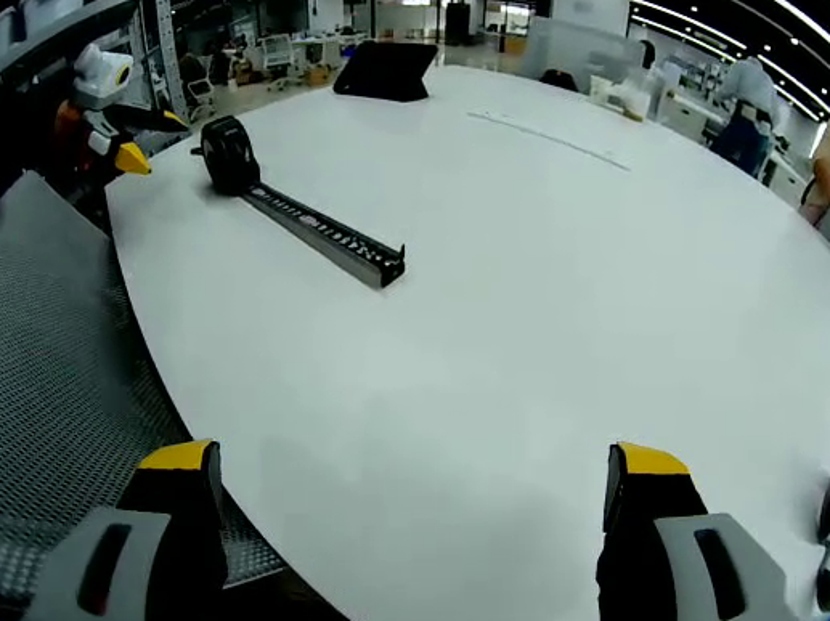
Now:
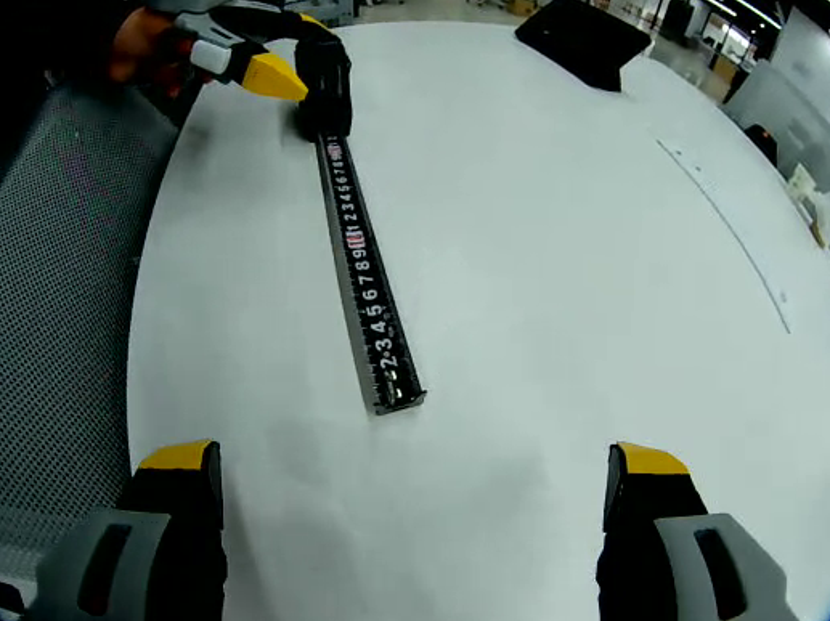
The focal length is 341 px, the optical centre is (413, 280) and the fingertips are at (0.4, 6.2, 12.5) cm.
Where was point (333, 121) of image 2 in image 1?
[247, 178]
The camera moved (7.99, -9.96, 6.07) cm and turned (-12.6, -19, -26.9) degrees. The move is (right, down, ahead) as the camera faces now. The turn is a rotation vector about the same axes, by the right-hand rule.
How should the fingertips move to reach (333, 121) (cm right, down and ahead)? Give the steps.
Match in image 1: (247, 178)
Lens distortion: too large to triangulate
Estimated depth ~ 26.8 cm
Right of the camera ~ -7.0 cm
Down from the camera ~ -13.9 cm
From the fingertips = (right, down, depth) - fingertips = (-7.0, -13.9, 26.8) - (0.4, 6.2, 12.5) = (-7.4, -20.1, 14.3) cm
Would closing now pinch that exact spot? no
